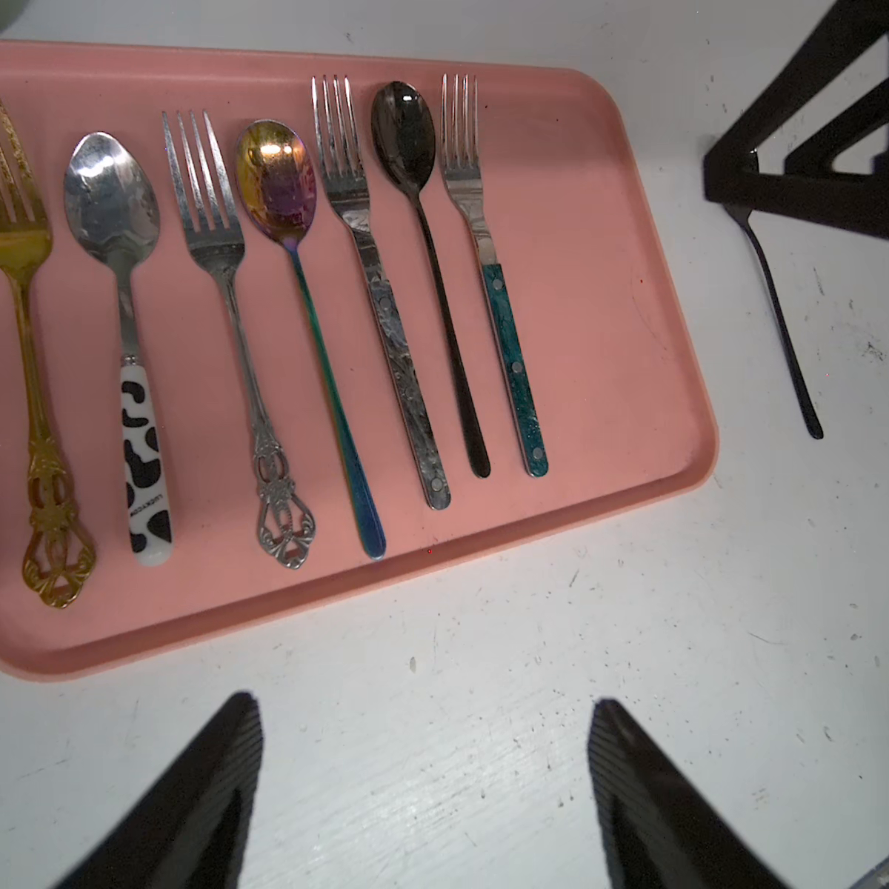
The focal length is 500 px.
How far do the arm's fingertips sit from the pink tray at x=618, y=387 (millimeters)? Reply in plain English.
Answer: I estimate 254 mm.
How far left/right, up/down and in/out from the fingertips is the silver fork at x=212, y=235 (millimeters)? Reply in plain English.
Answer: The silver fork at x=212, y=235 is 109 mm to the left, 58 mm up and 203 mm forward.
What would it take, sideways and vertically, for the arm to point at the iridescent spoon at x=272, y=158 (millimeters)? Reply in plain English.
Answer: You'd go 79 mm to the left and 91 mm up.
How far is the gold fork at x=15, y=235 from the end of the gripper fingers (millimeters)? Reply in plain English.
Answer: I'd put it at 261 mm.
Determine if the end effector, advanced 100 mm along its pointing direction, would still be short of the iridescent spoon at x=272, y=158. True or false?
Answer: True
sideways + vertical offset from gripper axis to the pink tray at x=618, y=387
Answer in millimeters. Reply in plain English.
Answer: The alignment correction needed for the pink tray at x=618, y=387 in the end effector's frame is 116 mm to the right and 26 mm down.
